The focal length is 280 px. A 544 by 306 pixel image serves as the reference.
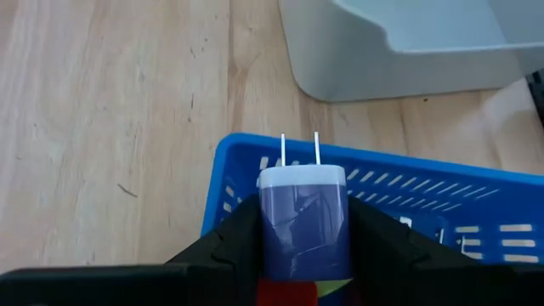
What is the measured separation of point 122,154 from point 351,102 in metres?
0.15

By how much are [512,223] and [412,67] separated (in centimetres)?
9.5

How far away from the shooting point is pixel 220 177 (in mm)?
111

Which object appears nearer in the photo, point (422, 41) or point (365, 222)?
point (365, 222)

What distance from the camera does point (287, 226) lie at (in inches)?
3.48

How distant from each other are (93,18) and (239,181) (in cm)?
16.3

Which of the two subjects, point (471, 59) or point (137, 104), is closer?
point (471, 59)

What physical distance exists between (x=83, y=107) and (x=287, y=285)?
16.1 cm

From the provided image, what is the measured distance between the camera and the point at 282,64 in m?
0.20

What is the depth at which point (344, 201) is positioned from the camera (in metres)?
0.09

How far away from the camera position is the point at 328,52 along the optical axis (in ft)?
0.45

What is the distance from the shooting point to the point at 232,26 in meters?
0.20

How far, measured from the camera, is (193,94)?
7.11 inches

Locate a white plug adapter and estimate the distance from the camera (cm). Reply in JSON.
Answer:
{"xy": [303, 218], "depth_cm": 8.8}

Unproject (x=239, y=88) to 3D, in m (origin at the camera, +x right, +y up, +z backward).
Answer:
(-0.024, 0.045, -0.186)

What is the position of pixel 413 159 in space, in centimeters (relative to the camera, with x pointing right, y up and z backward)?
(6.1, -0.1, -12.0)

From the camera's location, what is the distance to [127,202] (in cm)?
15.5

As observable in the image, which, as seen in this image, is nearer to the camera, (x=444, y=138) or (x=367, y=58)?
(x=367, y=58)
